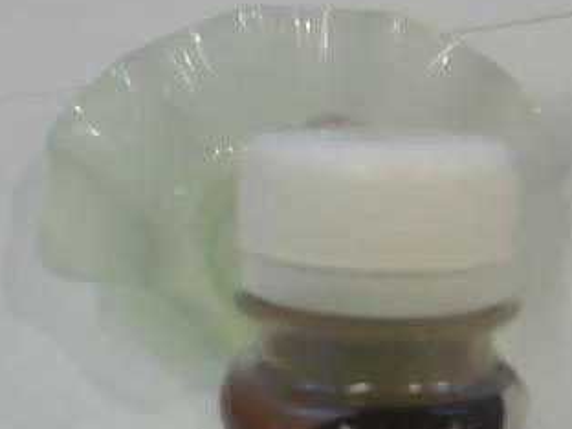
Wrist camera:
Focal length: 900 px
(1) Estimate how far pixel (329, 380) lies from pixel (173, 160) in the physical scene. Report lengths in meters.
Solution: It's about 0.338m.
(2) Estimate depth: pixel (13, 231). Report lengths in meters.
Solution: Its depth is about 0.428m.
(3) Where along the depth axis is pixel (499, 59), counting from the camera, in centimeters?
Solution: Roughly 50.8cm from the viewpoint.
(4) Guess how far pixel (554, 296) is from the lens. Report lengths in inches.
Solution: 15.3in or so.
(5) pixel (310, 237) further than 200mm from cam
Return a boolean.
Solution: false
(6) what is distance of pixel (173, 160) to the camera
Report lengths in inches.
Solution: Estimated at 16.9in.
